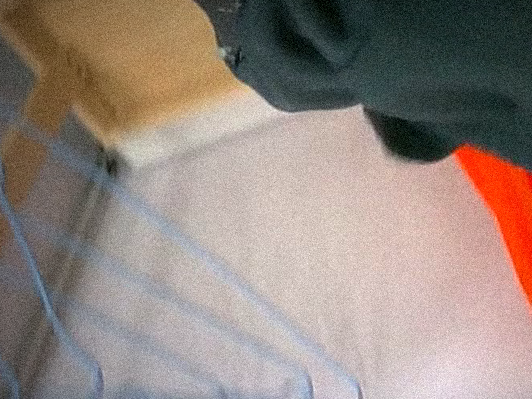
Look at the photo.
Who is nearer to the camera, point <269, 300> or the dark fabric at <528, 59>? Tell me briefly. The dark fabric at <528, 59>, I think.
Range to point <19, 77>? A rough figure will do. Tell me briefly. 85 cm or so.
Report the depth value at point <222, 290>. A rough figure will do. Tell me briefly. Around 66 cm.
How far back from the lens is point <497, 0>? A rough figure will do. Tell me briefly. It's 10 cm away.
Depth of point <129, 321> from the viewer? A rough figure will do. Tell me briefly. Approximately 70 cm.
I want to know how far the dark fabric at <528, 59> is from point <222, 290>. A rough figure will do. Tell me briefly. Just about 57 cm.
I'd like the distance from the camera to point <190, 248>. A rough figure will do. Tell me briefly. Approximately 71 cm.
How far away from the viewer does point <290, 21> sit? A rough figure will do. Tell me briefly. Somewhere near 10 cm.
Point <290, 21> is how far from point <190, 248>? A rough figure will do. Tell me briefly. It's about 61 cm.
